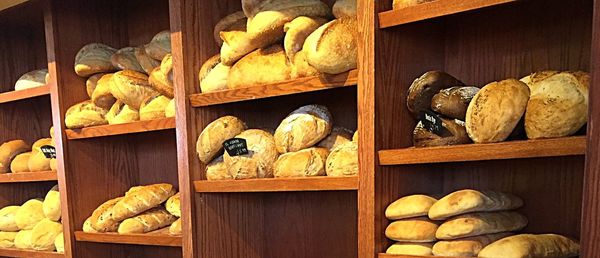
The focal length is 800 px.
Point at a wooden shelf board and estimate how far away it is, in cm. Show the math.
Position in the image: (485, 152)
Opposite edges: (379, 158), (585, 144)
Size in the image = sqrt((585 - 379)^2 + (158 - 144)^2) = 206 px
True size: about 78.3 cm
Distance from the camera = focal length * true size / size in the image = 800 * 78.3 / 206 = 304.1 cm
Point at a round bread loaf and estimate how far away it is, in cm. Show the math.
Position in the image: (496, 110)
Opposite edges: (471, 139), (521, 82)
Size in the image = sqrt((521 - 471)^2 + (139 - 82)^2) = 76 px
True size: about 29.1 cm
Distance from the camera = focal length * true size / size in the image = 800 * 29.1 / 76 = 306.3 cm
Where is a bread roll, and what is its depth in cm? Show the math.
Position in the image: (473, 203)
Opposite edges: (429, 209), (520, 198)
Size in the image = sqrt((520 - 429)^2 + (209 - 198)^2) = 92 px
True size: about 36.5 cm
Distance from the camera = focal length * true size / size in the image = 800 * 36.5 / 92 = 317.4 cm
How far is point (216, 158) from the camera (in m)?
4.038
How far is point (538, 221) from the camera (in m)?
3.434
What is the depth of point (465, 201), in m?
3.147
